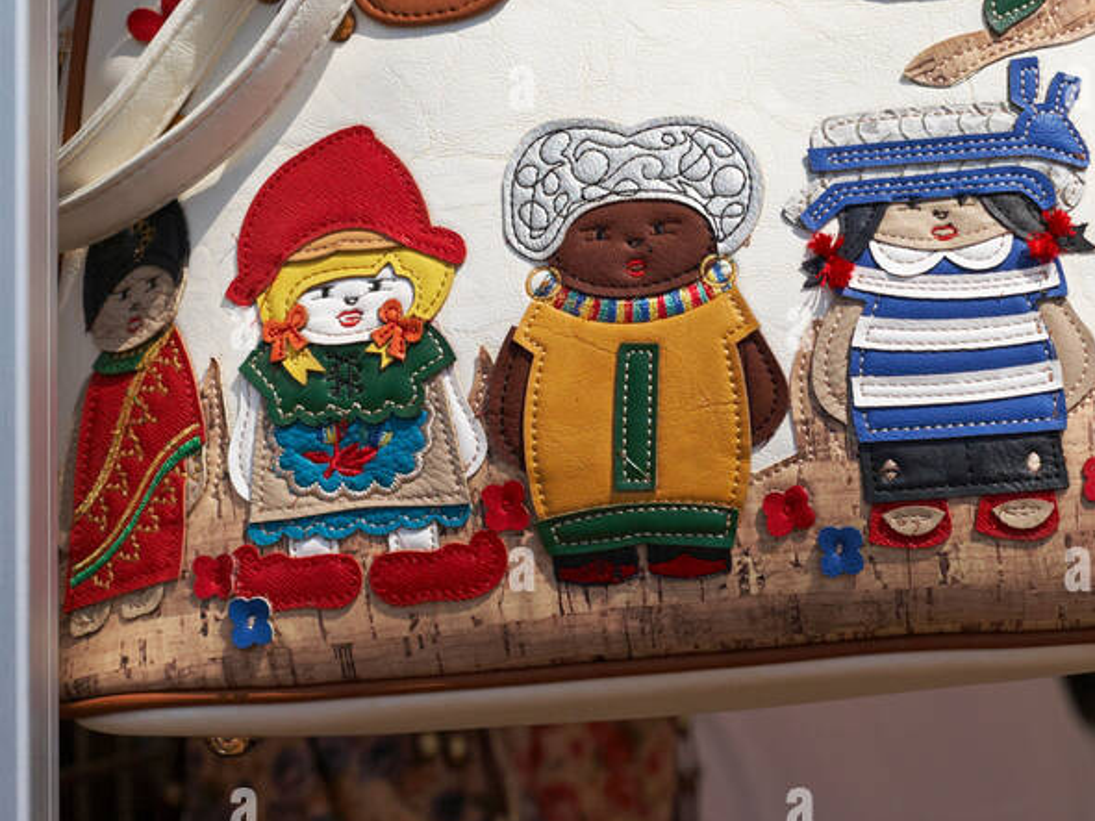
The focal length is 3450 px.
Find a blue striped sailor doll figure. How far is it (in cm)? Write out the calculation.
Pixel: (949, 306)
Edges: (949, 106), (949, 534)
Size in pixels = 534 - 106 = 428 px
True size: about 10.9 cm
Distance from the camera = focal length * true size / size in pixels = 3450 * 10.9 / 428 = 87.9 cm
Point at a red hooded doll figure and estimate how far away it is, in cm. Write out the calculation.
Pixel: (354, 386)
Edges: (334, 134), (384, 603)
Size in pixels = sqrt((384 - 334)^2 + (603 - 134)^2) = 472 px
True size: about 12.2 cm
Distance from the camera = focal length * true size / size in pixels = 3450 * 12.2 / 472 = 89.2 cm
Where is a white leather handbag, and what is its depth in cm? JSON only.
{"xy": [706, 145], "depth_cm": 89.6}
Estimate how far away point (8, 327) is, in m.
0.821
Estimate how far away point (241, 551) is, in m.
0.890
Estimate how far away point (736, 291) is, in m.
0.886
